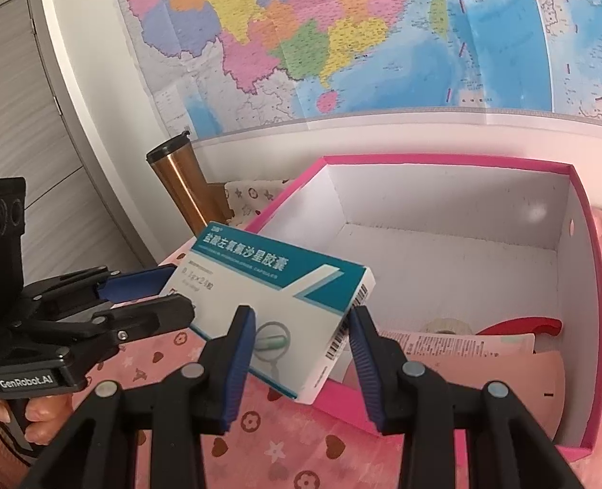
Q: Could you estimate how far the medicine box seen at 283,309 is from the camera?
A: 12.4 centimetres
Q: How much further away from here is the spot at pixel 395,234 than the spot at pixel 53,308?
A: 22.7 centimetres
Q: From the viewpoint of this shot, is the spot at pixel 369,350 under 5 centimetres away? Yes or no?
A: no
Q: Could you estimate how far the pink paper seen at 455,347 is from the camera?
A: 17.0 centimetres
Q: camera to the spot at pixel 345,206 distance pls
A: 38.2 centimetres
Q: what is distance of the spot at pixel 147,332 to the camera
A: 11.9 centimetres
